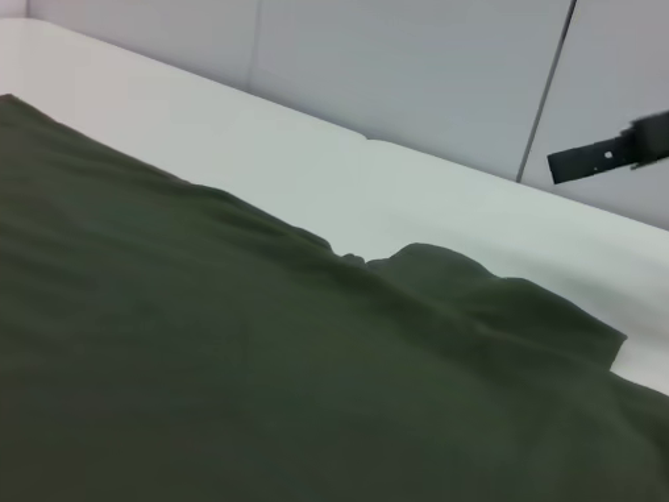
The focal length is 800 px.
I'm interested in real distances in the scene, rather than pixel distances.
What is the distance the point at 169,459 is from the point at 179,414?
3.4cm

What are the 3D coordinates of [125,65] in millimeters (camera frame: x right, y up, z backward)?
(-285, 254, -1104)

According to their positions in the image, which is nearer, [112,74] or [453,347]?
[453,347]

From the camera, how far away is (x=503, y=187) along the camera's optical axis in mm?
914

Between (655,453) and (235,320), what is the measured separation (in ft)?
0.808

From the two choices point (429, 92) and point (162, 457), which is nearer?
point (162, 457)

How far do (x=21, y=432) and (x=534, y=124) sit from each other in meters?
0.707

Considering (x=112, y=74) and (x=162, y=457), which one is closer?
(x=162, y=457)

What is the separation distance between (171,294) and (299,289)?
8.8 cm

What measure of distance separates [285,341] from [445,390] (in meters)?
0.097

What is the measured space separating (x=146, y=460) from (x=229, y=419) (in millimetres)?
51

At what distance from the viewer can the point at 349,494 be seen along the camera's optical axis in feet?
1.169

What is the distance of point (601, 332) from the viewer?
1.854 feet

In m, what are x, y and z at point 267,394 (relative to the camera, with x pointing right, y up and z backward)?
(-0.035, -0.075, -0.416)

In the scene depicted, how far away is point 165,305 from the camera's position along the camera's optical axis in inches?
19.06

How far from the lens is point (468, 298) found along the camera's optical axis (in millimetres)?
576

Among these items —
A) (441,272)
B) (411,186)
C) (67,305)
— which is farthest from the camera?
(411,186)

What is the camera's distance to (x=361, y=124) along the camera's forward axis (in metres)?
1.031

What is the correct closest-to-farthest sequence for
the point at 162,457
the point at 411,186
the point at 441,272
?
the point at 162,457
the point at 441,272
the point at 411,186

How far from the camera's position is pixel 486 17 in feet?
2.990

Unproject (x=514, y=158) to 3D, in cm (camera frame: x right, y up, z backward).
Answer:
(20.9, 10.8, -94.0)

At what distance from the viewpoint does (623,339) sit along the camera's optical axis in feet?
1.857

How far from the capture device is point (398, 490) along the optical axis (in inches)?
14.36
